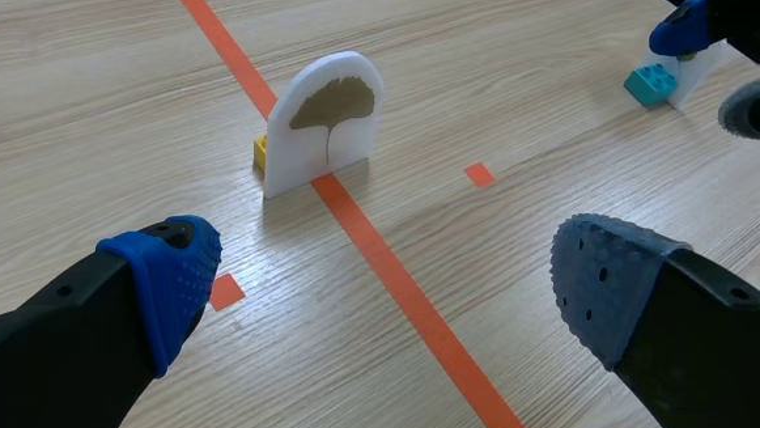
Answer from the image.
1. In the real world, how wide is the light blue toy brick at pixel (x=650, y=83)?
Around 41 millimetres.
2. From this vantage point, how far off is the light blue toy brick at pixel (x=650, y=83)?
Around 483 millimetres.
